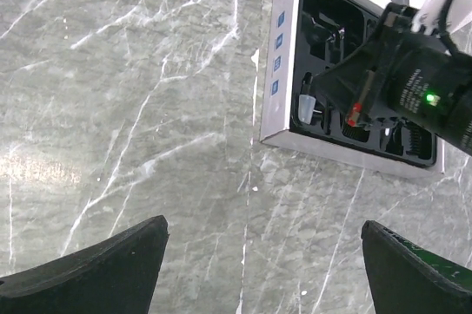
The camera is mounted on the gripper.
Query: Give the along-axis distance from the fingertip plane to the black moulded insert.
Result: The along-axis distance from the fingertips to the black moulded insert works out to 39.0 cm.
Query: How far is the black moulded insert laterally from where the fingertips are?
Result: The lateral shift required before the jaws line up with the black moulded insert is 8.1 cm right.
